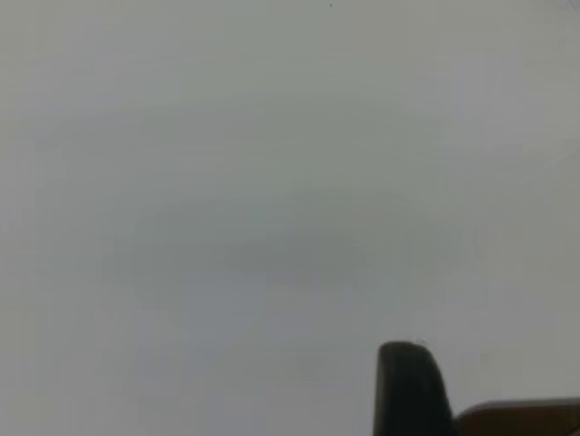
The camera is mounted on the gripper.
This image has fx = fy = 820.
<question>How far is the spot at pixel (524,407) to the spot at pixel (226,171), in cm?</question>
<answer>23.2 cm</answer>
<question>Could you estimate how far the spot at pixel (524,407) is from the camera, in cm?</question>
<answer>49.4 cm</answer>
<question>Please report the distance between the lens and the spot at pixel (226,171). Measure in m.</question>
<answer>0.524 m</answer>
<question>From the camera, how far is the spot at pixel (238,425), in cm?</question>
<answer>45.8 cm</answer>
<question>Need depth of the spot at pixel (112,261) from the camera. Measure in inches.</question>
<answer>19.6 in</answer>
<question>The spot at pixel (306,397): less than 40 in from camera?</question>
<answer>yes</answer>
